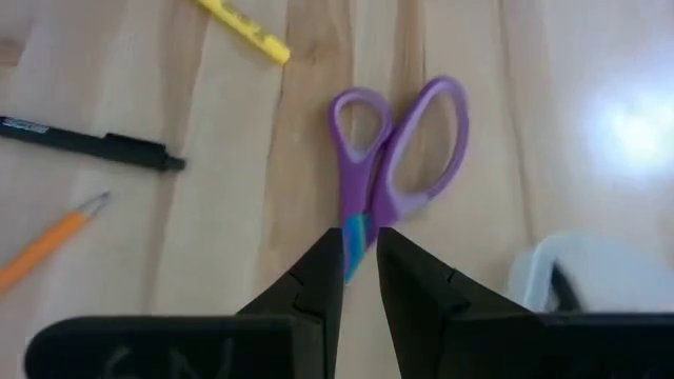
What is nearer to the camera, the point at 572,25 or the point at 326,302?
the point at 326,302

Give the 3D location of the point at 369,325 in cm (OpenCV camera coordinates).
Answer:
(1.6, 6.6, 16.3)

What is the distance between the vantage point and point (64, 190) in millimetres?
165

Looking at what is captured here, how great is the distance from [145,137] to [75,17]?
0.087 metres

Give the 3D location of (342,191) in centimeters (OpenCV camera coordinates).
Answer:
(0.4, 0.2, 17.6)

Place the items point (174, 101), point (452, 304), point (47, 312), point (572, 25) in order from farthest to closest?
point (572, 25) → point (174, 101) → point (47, 312) → point (452, 304)

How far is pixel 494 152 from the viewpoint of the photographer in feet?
0.645

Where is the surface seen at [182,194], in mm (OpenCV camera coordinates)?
(-77, 3, 171)

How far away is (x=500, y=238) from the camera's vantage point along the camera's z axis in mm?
180

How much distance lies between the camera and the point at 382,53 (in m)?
0.208

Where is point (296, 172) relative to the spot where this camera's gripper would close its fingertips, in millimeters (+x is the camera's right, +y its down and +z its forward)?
(-31, -27, 72)

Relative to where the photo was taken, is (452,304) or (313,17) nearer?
(452,304)

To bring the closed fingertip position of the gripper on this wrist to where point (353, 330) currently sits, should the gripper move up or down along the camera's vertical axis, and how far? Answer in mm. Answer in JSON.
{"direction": "down", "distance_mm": 49}

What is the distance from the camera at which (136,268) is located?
0.521 ft

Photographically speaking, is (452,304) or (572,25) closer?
(452,304)

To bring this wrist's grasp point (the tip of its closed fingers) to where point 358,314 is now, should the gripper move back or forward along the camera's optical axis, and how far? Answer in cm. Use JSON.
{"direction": "forward", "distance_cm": 5.5}

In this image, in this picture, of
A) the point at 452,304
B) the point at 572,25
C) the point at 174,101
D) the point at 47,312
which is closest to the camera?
the point at 452,304

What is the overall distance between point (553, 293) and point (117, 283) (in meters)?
0.213

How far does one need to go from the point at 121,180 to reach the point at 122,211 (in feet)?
0.052

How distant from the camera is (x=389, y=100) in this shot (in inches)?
7.84

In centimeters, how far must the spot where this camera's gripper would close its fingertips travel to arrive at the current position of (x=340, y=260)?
2.9

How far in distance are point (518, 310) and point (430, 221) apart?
0.122 m

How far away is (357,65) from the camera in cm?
20.3

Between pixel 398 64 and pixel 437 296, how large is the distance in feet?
0.564

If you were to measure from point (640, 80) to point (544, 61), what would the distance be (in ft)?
0.212

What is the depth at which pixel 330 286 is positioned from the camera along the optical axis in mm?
68

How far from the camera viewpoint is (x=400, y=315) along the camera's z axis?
84 mm
